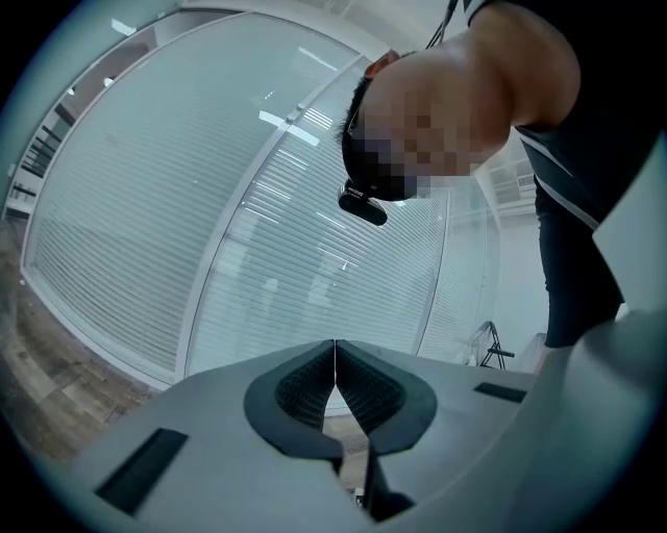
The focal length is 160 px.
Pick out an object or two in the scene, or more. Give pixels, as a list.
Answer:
- folding stand (490,343)

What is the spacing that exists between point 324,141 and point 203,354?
88.6 centimetres

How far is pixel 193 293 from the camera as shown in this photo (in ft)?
1.196

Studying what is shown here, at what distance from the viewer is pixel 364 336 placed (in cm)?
63.2

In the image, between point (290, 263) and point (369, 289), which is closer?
point (290, 263)

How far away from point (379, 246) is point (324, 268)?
27.1cm

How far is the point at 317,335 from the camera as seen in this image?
21.33 inches

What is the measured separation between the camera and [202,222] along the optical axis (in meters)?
0.373

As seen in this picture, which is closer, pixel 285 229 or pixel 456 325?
pixel 285 229

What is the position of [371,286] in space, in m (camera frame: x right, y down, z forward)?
(0.161, 0.092, 0.644)

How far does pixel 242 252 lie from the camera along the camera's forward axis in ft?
1.426

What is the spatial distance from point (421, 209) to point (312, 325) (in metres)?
0.824

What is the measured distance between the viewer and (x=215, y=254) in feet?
1.302

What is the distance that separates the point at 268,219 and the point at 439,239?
0.962 metres

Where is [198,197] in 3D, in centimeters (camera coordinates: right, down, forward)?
(-39.8, -20.1, 36.1)

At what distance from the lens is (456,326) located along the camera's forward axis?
3.374ft

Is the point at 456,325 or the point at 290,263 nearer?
the point at 290,263

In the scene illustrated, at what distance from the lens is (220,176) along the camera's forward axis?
0.386 metres
